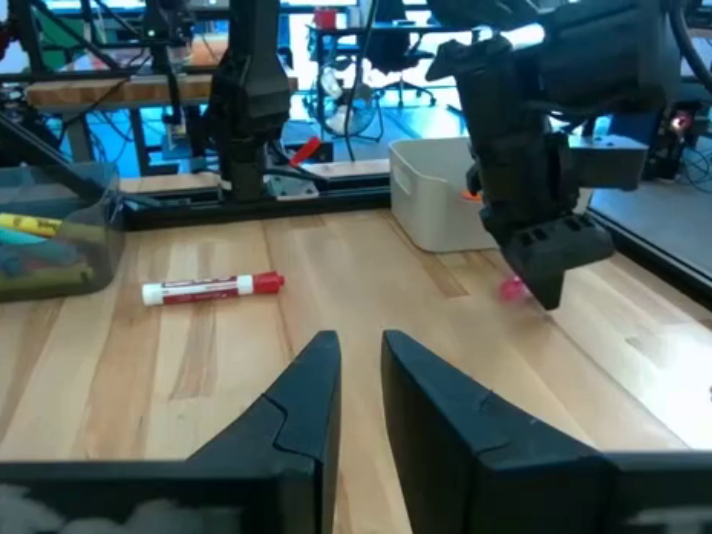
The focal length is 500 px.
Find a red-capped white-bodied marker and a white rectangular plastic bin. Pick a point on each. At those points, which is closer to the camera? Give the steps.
Red-capped white-bodied marker: at (261, 283), depth ≈ 43.8 cm
White rectangular plastic bin: at (435, 213), depth ≈ 48.3 cm
Comparison: 43.8 < 48.3
Closer to the camera: red-capped white-bodied marker
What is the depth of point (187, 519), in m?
0.04
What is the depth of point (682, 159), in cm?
307.2
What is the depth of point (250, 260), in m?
0.50
